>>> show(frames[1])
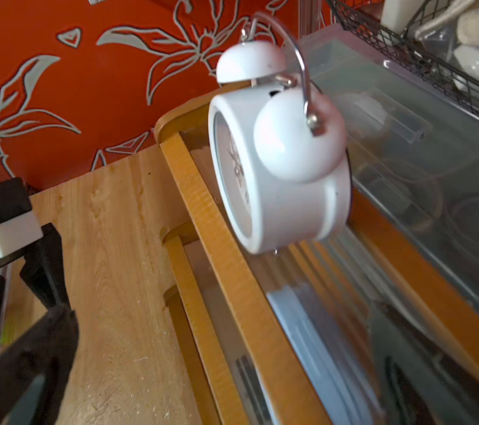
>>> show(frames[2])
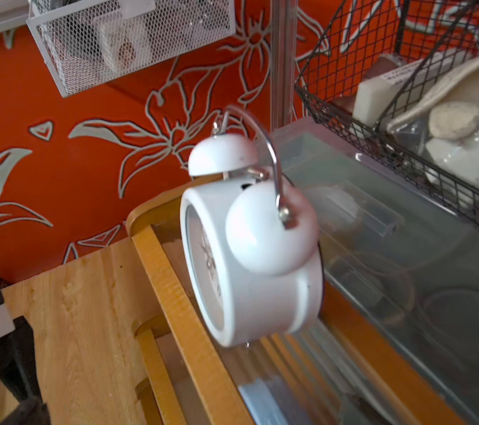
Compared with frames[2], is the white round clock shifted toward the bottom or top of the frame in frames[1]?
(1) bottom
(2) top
2
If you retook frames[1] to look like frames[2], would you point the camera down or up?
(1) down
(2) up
2
